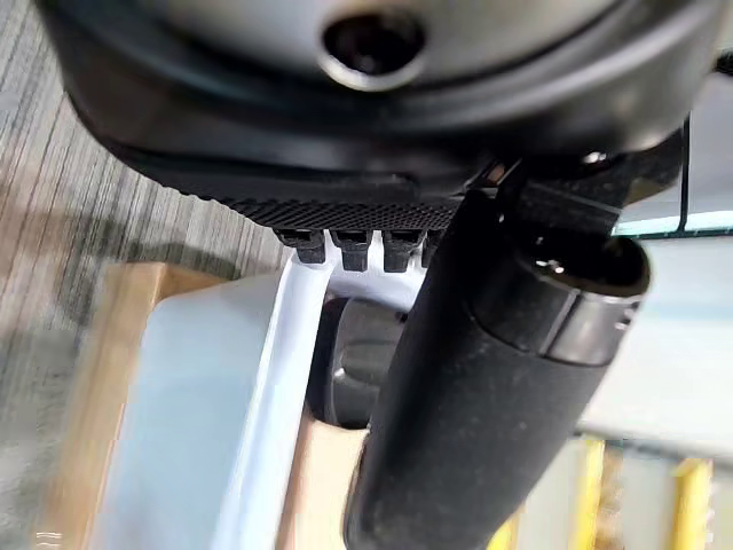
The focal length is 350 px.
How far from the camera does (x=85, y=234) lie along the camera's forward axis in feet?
1.59

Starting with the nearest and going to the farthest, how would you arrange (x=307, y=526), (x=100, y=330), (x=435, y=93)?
(x=435, y=93) → (x=307, y=526) → (x=100, y=330)

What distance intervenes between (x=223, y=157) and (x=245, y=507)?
0.25 meters

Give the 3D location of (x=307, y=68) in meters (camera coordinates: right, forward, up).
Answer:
(-0.010, 0.048, 0.031)

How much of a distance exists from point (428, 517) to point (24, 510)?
63.6 cm

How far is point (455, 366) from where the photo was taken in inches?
2.78

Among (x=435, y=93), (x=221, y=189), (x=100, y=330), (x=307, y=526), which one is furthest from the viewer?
(x=100, y=330)

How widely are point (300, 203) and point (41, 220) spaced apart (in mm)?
554

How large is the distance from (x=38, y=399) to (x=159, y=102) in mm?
599

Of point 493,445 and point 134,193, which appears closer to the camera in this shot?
point 493,445

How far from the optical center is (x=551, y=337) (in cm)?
6.2

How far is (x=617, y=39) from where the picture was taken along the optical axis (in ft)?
0.13

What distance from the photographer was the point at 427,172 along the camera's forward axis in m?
0.06

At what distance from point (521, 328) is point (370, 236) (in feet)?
0.41

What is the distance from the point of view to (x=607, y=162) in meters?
0.05

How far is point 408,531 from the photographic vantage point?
90mm

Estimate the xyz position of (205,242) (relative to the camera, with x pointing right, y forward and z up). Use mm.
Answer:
(-316, 635, 90)

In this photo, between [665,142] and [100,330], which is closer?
[665,142]

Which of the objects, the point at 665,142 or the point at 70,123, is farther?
the point at 70,123

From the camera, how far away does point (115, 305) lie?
0.46m

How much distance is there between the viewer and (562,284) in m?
0.06

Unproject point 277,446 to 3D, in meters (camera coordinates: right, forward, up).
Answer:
(-0.070, 0.240, -0.106)

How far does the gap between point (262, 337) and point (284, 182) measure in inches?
8.41
